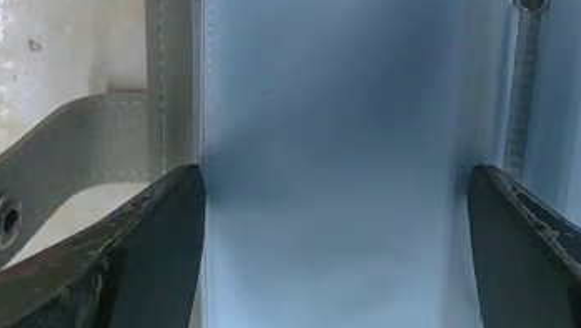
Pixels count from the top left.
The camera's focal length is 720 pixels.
lens-to-point column 342, row 243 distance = 15cm
lens-to-point column 451, row 9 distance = 13cm
lens-to-point column 198, row 317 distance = 17cm
lens-to-point column 558, row 39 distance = 13cm
lens-to-point column 92, row 92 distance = 16cm
lens-to-point column 430, row 34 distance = 14cm
point column 491, row 252 z distance from camera = 13cm
